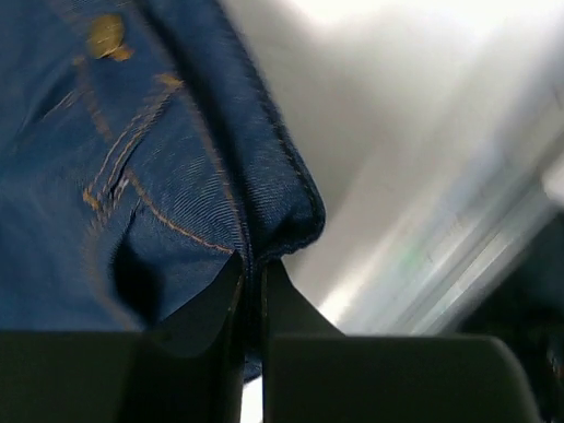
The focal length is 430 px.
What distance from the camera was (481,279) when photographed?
25.0cm

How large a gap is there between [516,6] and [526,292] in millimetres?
152

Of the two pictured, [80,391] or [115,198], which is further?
[115,198]

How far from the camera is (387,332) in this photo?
10.95 inches

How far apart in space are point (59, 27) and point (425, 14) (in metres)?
0.19

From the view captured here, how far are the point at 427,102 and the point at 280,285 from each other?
145 mm

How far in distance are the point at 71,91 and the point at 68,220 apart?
76mm

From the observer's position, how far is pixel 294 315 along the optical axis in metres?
0.09

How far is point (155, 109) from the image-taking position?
0.22 metres

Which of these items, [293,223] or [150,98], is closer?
[293,223]

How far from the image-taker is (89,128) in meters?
0.24

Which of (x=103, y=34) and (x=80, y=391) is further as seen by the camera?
(x=103, y=34)

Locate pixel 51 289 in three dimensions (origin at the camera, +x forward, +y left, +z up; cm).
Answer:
(27.6, 15.0, -5.1)

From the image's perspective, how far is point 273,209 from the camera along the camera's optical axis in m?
0.16

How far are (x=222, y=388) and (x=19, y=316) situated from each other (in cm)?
27.9

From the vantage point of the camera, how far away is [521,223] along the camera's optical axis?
0.757 ft

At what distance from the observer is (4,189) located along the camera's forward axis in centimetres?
26.0

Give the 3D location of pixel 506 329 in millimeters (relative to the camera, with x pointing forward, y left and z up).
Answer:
(236, -124, -65)

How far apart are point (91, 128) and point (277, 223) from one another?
14.4 centimetres

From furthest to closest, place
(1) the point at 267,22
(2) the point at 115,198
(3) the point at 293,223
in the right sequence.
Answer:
(2) the point at 115,198 → (1) the point at 267,22 → (3) the point at 293,223

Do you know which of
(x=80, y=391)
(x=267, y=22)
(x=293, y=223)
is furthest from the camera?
(x=267, y=22)

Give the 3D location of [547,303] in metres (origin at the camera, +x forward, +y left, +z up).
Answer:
(0.244, -0.151, -0.052)

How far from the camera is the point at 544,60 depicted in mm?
194
